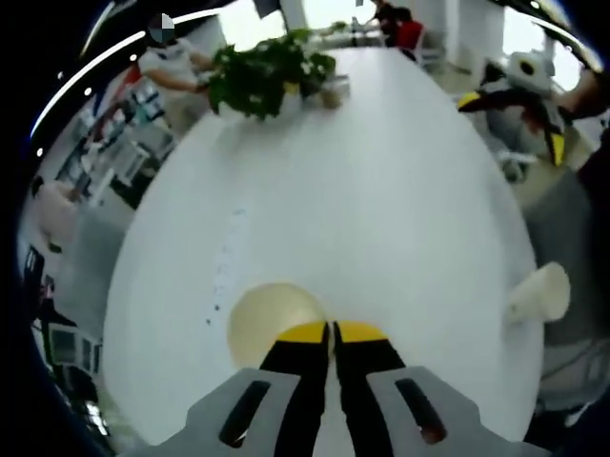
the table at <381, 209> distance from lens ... 339mm.
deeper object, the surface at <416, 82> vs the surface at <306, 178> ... The surface at <416, 82>.
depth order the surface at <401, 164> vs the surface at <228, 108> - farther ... The surface at <228, 108>.
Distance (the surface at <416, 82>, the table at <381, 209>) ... 698mm.
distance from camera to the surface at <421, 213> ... 321mm.
